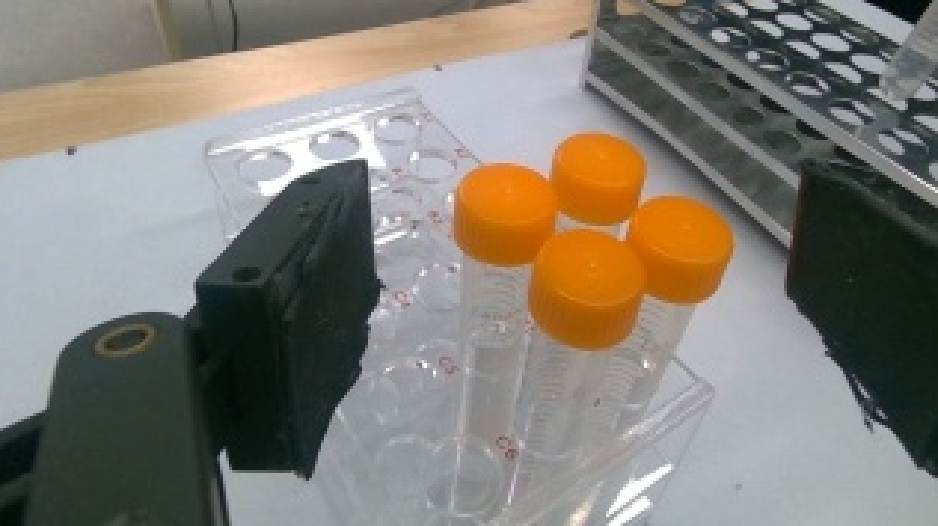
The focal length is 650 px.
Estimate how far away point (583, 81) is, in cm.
39.5
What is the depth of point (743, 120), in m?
0.307
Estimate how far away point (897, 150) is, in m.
0.246
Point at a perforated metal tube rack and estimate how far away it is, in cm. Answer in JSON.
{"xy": [731, 63], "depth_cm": 29.4}
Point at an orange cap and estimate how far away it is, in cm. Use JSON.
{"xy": [589, 268], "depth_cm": 11.6}
